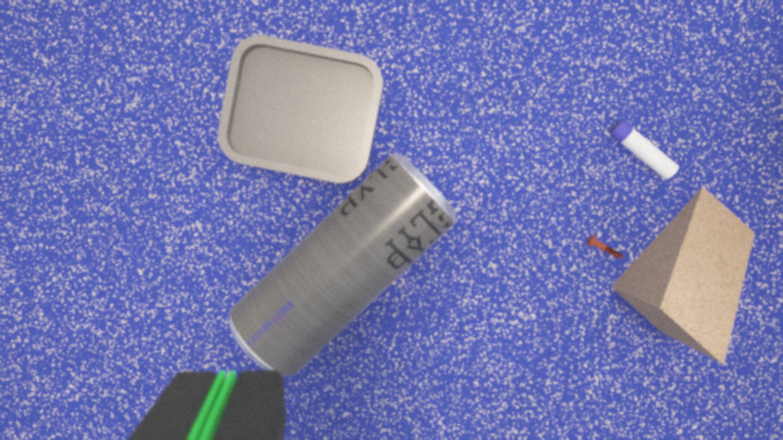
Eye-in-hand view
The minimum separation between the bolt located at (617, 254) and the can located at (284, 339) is 9 cm.
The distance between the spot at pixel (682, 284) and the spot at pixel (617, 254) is 5 cm.
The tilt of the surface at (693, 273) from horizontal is 38°.
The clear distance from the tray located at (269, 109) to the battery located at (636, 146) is 14 cm.
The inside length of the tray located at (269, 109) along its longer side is 8 cm.
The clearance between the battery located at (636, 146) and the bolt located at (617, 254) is 5 cm.
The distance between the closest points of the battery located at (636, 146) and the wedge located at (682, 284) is 2 cm.
